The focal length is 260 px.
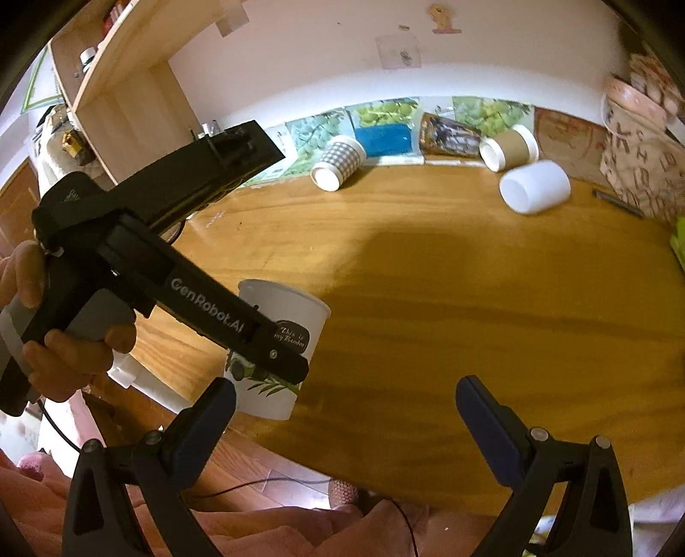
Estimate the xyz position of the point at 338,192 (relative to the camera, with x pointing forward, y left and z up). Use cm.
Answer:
(40.0, 1.4, 17.5)

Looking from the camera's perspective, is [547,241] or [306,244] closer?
[547,241]

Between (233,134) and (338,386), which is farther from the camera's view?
(338,386)

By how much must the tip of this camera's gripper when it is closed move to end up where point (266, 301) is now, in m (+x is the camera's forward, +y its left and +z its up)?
(0.030, 0.051, 0.037)

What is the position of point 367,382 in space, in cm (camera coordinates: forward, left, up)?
(20.7, -1.7, -6.5)

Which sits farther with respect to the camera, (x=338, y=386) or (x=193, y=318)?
(x=338, y=386)

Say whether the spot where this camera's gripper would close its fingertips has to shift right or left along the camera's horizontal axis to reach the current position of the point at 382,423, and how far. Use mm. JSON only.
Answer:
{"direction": "right", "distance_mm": 26}

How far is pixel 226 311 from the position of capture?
0.322ft

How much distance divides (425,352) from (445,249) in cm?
12.3

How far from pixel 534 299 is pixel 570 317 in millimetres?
43

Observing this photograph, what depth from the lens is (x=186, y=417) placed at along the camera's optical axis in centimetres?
7.3

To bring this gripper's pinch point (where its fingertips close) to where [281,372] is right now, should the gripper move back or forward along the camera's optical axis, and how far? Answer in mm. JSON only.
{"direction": "forward", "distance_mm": 20}

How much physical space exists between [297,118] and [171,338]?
504 millimetres

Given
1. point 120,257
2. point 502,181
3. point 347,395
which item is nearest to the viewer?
point 120,257

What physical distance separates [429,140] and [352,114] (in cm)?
18.4

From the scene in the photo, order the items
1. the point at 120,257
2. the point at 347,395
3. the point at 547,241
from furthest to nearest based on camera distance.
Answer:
the point at 547,241, the point at 347,395, the point at 120,257

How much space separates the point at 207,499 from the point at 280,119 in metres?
1.412

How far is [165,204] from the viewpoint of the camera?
8.8 centimetres

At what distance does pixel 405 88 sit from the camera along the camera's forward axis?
0.358 m

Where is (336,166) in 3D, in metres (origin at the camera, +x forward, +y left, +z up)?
(0.371, 0.016, 0.209)

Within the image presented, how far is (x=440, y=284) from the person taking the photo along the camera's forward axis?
24.4cm

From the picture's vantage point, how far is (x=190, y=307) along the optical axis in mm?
88

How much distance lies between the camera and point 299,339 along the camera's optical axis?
16.6 cm

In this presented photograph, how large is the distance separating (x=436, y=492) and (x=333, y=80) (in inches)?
24.40

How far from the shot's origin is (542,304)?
0.649 feet

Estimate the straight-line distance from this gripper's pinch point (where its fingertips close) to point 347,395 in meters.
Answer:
0.085

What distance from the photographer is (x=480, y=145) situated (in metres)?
0.331
